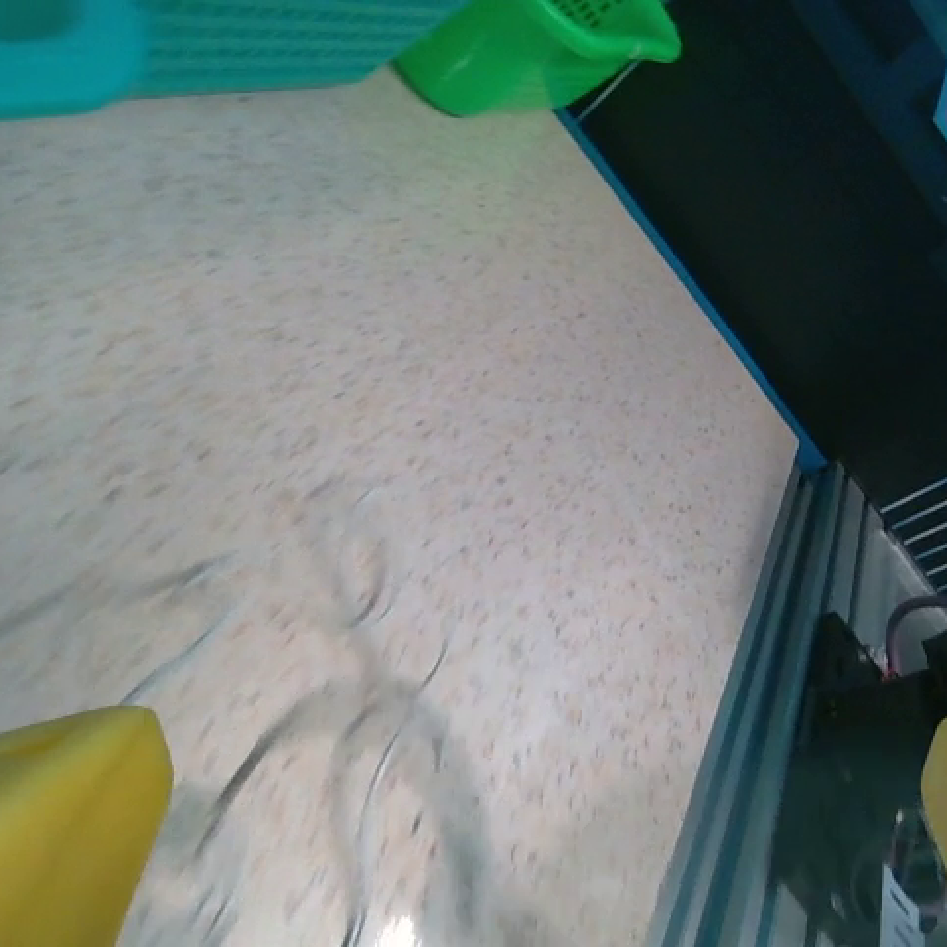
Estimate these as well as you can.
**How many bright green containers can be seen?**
There is one bright green container.

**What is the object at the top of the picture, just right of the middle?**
A green plastic container

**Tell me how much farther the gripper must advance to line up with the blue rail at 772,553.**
Only counting the approach direction, the blue rail at 772,553 is forward of the fingertip plane by 35.4 cm.

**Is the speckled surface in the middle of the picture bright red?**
No, the speckled surface is a pale, whitish colour.

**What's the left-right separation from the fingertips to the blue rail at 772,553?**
The side-to-side move that centers the gripper on the blue rail at 772,553 is 14.6 cm right.

